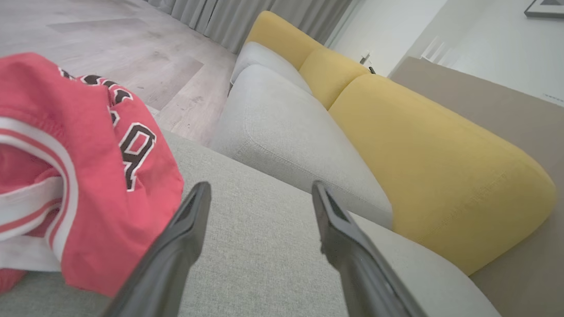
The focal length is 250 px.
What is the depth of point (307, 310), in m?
0.239
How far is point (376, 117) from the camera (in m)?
1.142
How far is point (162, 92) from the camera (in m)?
1.315
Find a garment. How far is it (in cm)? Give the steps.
Pixel: (56, 182)
Edges: (56, 65), (56, 270)
Apparent span = 270 - 65 = 205 px
Physical span ≈ 12.1 cm
Distance from the camera = focal length × physical span / apparent span = 250 × 12.1 / 205 = 14.8 cm
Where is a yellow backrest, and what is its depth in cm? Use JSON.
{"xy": [469, 190], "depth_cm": 66.1}
